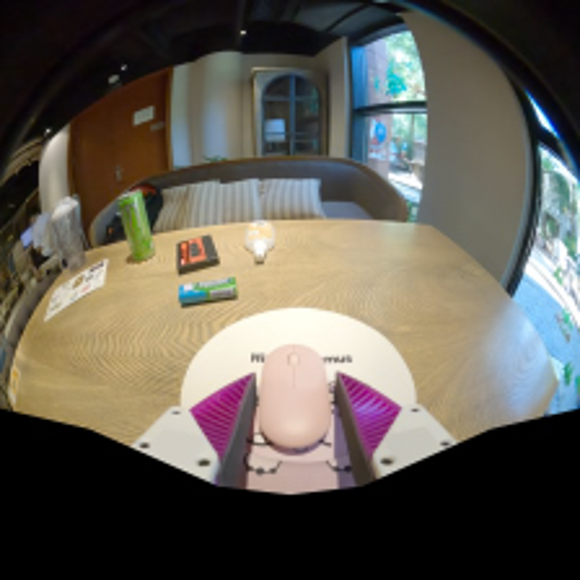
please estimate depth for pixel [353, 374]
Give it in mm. 207 mm.
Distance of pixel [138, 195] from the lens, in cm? 35.0 cm.
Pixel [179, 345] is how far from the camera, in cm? 23.9 cm.
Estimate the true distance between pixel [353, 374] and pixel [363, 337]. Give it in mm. 51 mm.
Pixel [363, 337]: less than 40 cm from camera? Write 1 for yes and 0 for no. 1
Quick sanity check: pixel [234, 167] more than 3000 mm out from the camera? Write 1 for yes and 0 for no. 0
